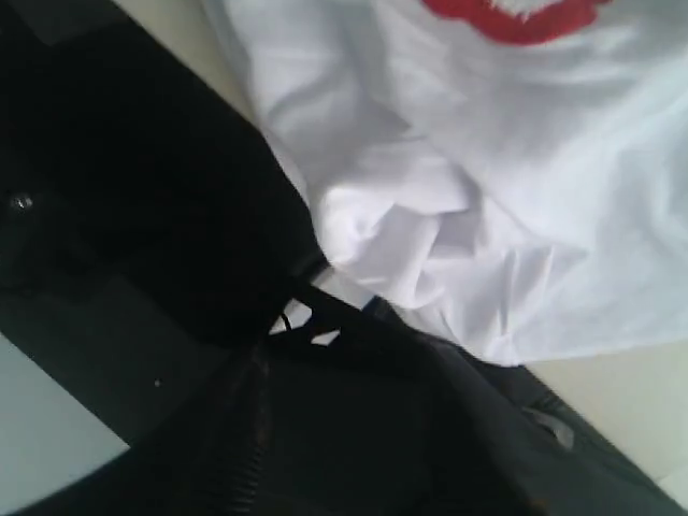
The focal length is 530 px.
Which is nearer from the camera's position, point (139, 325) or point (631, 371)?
point (631, 371)

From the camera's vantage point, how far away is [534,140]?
184mm

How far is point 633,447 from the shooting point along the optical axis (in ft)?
0.820

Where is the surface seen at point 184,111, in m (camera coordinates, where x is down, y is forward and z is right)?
(-0.060, 0.253, -0.075)

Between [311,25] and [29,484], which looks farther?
[29,484]

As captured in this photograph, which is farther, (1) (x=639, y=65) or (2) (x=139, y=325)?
(2) (x=139, y=325)

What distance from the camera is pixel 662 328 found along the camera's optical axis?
9.04 inches

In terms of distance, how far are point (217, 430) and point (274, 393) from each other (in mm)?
240

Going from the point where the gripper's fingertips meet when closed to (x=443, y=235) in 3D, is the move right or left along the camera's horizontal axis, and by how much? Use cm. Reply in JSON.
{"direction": "right", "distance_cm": 3.9}

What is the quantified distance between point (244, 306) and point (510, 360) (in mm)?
227

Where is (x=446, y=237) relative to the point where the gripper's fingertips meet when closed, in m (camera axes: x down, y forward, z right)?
(-0.034, 0.091, 0.040)

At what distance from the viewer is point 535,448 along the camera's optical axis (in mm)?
79

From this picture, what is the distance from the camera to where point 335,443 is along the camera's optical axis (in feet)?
0.944

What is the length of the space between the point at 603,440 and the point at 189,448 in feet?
0.774

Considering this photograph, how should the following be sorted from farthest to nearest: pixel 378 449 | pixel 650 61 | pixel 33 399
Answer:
1. pixel 33 399
2. pixel 378 449
3. pixel 650 61

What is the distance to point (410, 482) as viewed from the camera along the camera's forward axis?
0.910 ft

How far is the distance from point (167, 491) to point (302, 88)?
189 mm

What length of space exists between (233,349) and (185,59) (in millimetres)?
200

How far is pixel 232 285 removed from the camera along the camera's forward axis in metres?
0.398

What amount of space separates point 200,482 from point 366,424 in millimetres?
223

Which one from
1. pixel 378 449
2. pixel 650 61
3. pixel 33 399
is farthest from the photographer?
pixel 33 399

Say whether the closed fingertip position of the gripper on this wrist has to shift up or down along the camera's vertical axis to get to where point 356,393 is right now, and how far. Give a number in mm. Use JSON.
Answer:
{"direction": "down", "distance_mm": 49}

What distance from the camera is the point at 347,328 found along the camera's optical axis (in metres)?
0.336

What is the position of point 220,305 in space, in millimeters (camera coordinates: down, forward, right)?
(50, 391, -89)

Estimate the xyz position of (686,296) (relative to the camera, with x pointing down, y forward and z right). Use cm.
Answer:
(2.4, 22.3, 14.4)

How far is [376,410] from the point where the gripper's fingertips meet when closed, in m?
0.165

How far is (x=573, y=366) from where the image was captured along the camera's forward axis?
0.800 feet
